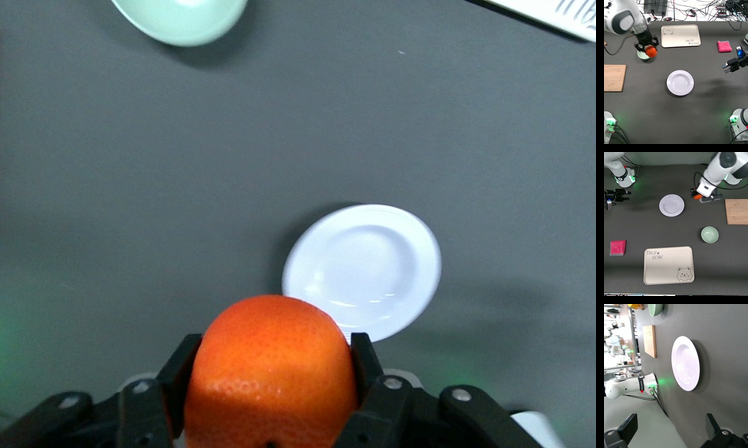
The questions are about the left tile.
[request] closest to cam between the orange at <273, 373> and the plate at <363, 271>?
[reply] The orange is nearer.
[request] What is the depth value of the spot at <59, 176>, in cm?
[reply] About 42 centimeters from the camera.
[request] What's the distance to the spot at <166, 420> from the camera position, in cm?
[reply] Looks like 9 centimeters.
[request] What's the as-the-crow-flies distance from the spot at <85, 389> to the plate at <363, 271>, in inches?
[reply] About 18 inches, straight-line.
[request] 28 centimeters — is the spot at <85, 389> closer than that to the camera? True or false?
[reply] False.
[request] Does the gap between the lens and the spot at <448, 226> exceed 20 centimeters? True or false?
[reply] True.
